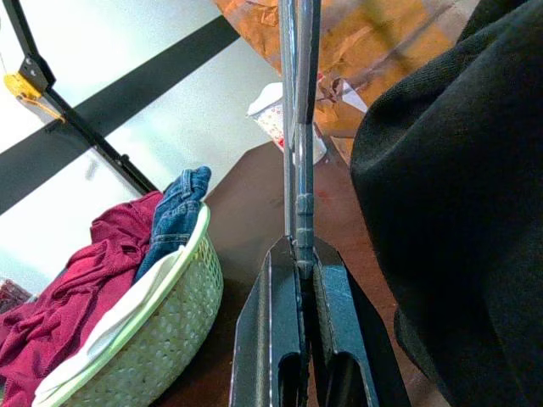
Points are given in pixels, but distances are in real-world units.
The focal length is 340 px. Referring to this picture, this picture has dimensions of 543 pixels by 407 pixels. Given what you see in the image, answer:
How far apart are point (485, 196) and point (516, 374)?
0.136 feet

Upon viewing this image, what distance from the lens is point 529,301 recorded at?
0.239ft

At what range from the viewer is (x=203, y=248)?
0.358m

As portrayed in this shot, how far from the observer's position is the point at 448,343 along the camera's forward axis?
10.1cm

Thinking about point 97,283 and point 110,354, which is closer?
point 110,354

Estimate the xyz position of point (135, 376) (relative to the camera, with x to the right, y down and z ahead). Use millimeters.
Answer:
(-110, 147, 281)

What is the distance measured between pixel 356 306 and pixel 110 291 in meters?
0.333

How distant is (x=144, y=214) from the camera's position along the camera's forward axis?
466mm

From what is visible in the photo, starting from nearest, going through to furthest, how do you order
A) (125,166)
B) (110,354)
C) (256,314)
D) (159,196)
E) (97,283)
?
(256,314)
(110,354)
(97,283)
(159,196)
(125,166)

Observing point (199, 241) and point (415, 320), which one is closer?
point (415, 320)

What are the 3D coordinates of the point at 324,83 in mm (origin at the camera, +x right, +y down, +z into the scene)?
(51, -105, 317)

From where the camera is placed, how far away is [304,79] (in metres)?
0.082

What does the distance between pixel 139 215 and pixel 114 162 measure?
0.512 m

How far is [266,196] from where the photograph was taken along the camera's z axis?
554 mm

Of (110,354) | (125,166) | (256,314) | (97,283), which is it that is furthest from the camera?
(125,166)

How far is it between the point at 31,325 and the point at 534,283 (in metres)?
0.394

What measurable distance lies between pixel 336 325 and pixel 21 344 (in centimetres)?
36.6

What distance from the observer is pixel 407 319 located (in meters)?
0.114

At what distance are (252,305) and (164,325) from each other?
25.1cm

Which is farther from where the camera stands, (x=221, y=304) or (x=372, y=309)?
(x=221, y=304)

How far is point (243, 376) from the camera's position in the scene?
0.063 meters

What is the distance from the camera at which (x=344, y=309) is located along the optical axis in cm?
7.2

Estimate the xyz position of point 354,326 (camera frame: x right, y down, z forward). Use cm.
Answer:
(1.7, 2.6, 6.9)
